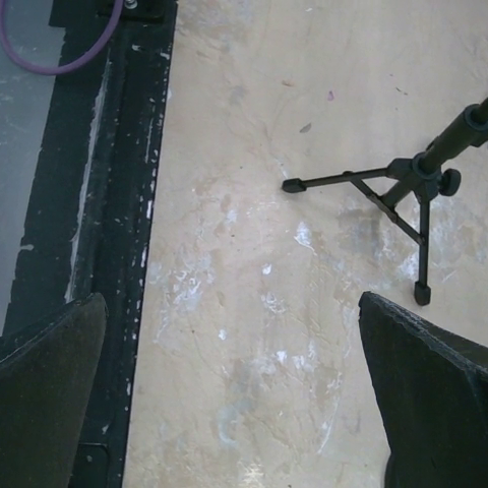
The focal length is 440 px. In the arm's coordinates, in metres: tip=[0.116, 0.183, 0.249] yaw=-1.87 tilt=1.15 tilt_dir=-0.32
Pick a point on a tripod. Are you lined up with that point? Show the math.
Tripod: pixel (476, 127)
Where the gripper would land, going straight down: (218, 373)
Offset right in the image: about 0.151 m
Offset up in the image: about 0.130 m
Image right, in the arm's axes = (cos(yaw), sin(yaw)) = (cos(-1.87), sin(-1.87)) = (-0.295, -0.956)
Image up, in the arm's axes = (-sin(yaw), cos(yaw)) = (0.956, -0.295)
Move = offset right * image right + offset up * image up = 0.151 * (-0.295, -0.956) + 0.130 * (0.956, -0.295) = (0.080, -0.183) m
Goal = tip + move = (0.116, 0.183) + (0.080, -0.183) = (0.196, 0.000) m
Length of the move = sqrt(0.080^2 + (-0.183)^2) = 0.200 m
Lined up (within 0.02 m)? 0.200 >= 0.02, so no
